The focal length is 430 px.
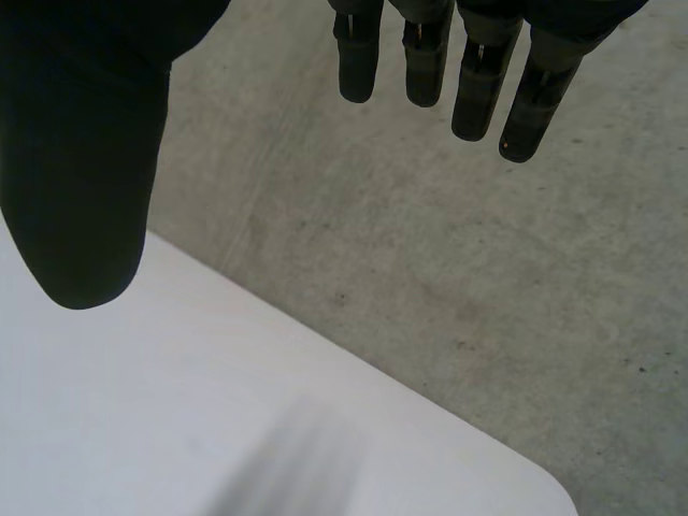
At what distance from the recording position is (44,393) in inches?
14.65

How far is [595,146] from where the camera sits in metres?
0.573

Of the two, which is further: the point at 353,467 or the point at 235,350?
the point at 235,350

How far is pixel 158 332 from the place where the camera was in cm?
52.1

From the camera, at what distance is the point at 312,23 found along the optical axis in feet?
2.105

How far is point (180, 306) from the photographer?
0.597 metres

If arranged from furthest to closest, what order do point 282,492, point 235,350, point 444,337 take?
point 444,337
point 235,350
point 282,492

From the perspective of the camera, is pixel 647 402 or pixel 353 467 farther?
pixel 647 402

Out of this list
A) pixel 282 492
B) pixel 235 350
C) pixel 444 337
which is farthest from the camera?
pixel 444 337

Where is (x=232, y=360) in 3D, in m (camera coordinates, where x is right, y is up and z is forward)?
(-0.136, -0.135, 0.536)

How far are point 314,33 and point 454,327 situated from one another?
0.499m

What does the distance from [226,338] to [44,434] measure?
0.252 m

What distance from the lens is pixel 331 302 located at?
70.1 centimetres

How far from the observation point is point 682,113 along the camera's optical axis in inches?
21.45

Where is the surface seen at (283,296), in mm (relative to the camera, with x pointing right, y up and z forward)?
(-97, -71, 722)

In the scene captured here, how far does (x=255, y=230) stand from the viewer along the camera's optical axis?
0.716 metres

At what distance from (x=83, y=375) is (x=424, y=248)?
467 mm

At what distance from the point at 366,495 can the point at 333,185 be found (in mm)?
430

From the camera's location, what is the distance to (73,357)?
42.3cm

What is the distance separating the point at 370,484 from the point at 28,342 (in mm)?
379

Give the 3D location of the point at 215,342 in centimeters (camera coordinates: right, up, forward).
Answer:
(-16.3, -11.5, 55.4)

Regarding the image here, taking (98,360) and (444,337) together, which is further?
(444,337)

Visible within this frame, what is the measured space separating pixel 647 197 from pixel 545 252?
0.146 m
